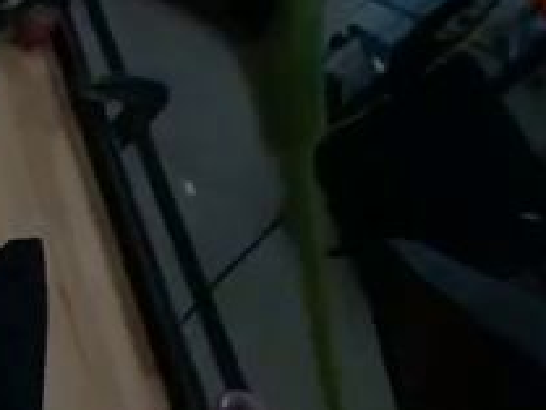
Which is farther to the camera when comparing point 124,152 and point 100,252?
point 124,152

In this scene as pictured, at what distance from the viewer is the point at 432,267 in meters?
0.099

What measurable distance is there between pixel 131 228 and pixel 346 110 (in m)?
2.202

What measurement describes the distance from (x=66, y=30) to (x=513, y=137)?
188.9 centimetres

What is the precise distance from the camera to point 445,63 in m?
2.555

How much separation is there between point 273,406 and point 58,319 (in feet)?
5.003

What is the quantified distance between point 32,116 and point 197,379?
9.95 inches

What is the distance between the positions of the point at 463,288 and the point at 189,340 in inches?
22.15

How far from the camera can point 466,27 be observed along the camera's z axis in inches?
131.59

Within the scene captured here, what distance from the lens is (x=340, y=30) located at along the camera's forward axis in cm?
368.0

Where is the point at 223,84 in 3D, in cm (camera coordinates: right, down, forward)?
(-17.1, -40.1, 282.1)

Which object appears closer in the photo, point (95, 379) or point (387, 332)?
point (387, 332)

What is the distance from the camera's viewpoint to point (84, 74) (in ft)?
2.414

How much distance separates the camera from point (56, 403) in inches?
21.34

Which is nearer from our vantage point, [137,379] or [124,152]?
[137,379]

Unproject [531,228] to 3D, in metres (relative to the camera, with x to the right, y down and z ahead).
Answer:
(0.714, 0.059, 2.546)

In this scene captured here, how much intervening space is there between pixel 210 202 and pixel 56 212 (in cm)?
171.4

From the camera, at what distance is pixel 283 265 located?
2.419 meters

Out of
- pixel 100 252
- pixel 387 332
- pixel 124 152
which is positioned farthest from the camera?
pixel 124 152

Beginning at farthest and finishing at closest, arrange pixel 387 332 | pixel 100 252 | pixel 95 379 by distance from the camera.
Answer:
pixel 100 252 > pixel 95 379 > pixel 387 332

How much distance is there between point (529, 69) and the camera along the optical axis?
3201 millimetres

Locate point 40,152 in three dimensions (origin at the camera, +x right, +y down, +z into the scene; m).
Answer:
(-0.188, -0.042, 0.667)

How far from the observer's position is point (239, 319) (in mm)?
2137
